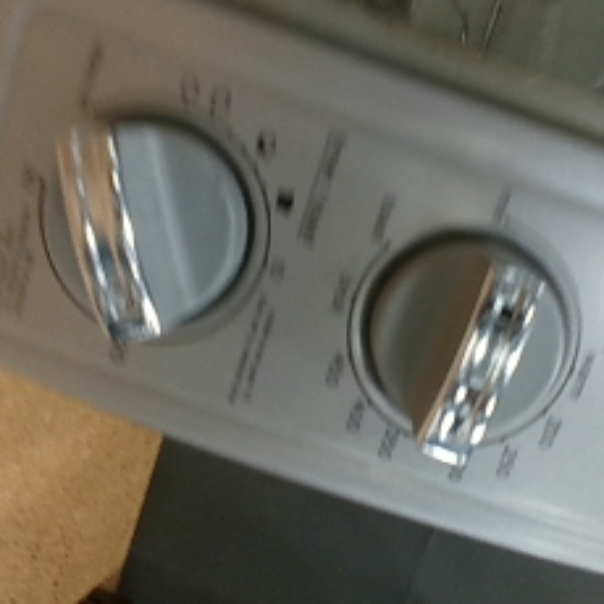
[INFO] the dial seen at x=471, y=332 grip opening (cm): 3.9
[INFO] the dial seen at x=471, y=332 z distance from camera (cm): 12.8
